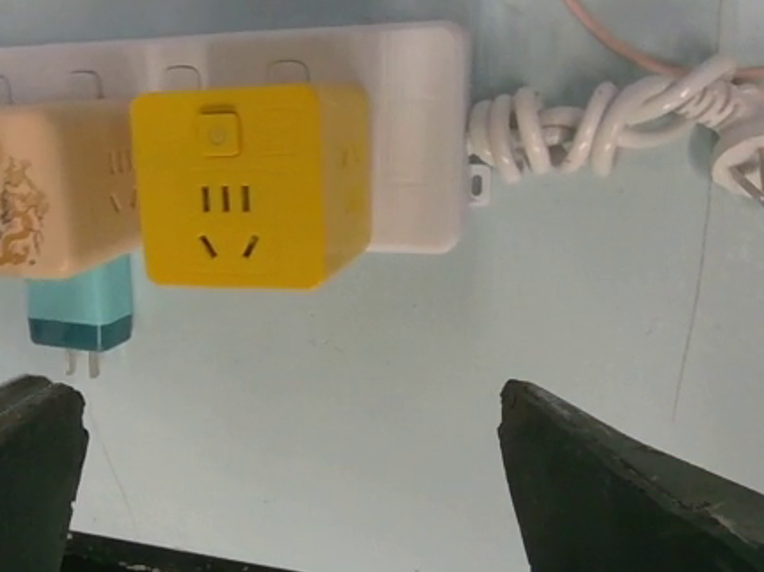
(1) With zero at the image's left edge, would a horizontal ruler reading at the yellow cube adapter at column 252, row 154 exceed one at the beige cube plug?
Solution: yes
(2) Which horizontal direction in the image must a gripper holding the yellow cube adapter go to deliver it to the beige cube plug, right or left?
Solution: left
